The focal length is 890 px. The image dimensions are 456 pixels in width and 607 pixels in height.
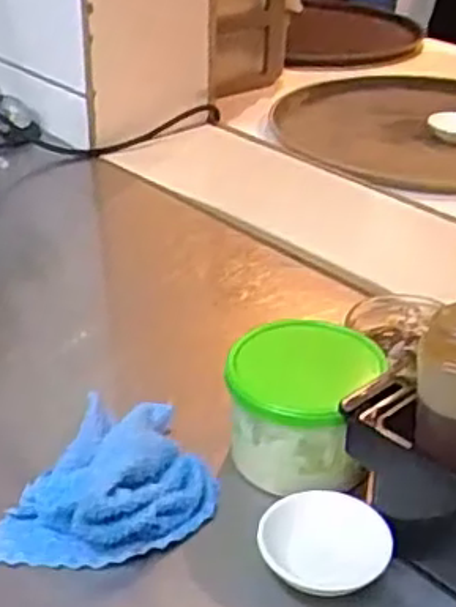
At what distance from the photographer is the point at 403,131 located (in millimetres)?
1162

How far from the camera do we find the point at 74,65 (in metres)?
0.99

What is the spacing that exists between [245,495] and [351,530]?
83 millimetres

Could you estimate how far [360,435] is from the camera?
20.04 inches

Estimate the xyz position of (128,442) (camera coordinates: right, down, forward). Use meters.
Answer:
(-0.061, 0.086, 0.542)

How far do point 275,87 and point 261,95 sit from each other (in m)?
0.03

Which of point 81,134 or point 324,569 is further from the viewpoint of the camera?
point 81,134

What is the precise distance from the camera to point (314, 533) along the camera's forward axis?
50.1 cm

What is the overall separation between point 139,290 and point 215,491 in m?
0.56

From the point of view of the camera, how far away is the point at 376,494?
52.8cm

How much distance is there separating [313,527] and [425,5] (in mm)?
2298

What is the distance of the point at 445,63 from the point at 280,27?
0.29 meters

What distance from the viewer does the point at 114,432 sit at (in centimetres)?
55.2

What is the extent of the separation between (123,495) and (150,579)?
0.05m

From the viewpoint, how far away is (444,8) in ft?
8.01

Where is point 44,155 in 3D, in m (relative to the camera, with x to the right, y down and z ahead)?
(-0.213, -0.172, 1.041)

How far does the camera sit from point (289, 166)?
100.2 cm

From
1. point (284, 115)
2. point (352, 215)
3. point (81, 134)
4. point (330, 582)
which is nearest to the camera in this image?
point (330, 582)

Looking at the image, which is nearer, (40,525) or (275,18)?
(40,525)

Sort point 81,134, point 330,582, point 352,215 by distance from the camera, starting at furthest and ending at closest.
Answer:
point 81,134
point 352,215
point 330,582

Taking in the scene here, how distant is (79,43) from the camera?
961 mm

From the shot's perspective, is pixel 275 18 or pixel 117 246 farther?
pixel 275 18

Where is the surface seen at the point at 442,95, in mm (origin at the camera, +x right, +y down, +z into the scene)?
(288, -279, 1223)
